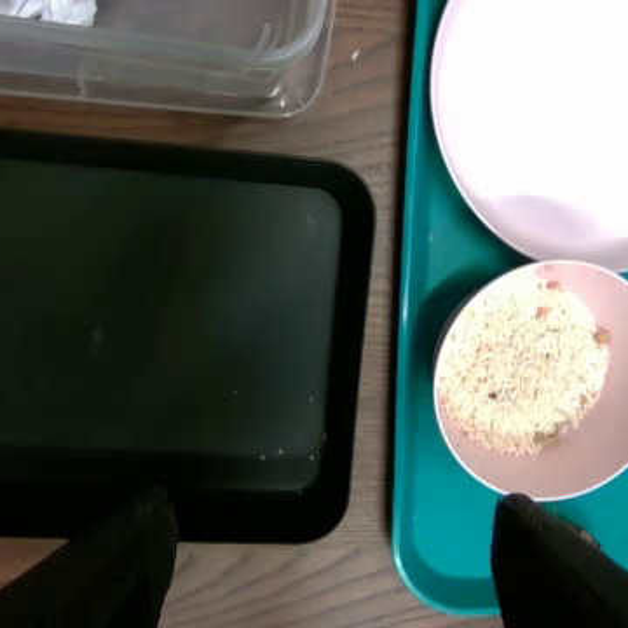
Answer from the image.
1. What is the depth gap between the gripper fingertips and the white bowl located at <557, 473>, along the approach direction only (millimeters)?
160 mm
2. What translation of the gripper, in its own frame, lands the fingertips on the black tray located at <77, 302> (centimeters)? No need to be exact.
Left by 13 cm, then down by 5 cm, then forward by 19 cm
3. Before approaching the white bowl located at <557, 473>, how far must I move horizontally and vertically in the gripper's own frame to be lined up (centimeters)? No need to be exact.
Right by 12 cm, then down by 13 cm
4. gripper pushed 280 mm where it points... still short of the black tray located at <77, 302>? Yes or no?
No
